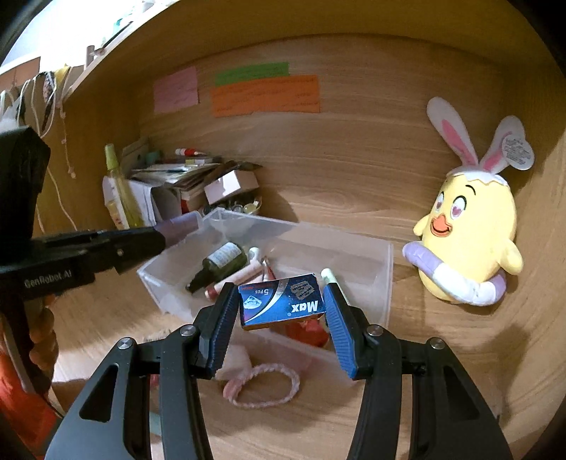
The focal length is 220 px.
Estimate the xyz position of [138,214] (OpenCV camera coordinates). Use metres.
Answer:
(-0.275, -0.040, 0.365)

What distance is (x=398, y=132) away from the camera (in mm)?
270

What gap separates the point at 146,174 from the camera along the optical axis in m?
0.35

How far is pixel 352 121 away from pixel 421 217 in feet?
0.65

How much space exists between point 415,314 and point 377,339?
222 mm

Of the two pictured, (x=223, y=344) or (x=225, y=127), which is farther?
(x=225, y=127)

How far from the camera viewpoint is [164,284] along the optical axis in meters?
0.20

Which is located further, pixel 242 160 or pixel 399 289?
pixel 242 160

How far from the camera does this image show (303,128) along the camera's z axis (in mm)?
328

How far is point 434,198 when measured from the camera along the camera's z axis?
0.29 m

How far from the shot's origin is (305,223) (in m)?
0.42

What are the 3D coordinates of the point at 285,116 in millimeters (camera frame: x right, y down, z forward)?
(11, -197, 327)

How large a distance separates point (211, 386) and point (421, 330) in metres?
0.25

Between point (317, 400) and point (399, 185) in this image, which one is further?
point (399, 185)

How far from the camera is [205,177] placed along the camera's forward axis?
0.34m

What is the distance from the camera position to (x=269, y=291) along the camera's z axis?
124 mm

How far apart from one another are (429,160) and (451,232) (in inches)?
5.53

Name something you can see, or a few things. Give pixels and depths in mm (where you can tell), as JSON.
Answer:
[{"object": "wooden desk", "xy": [466, 348]}, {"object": "pale tube", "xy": [237, 278]}, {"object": "blue box", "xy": [281, 304], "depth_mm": 117}]
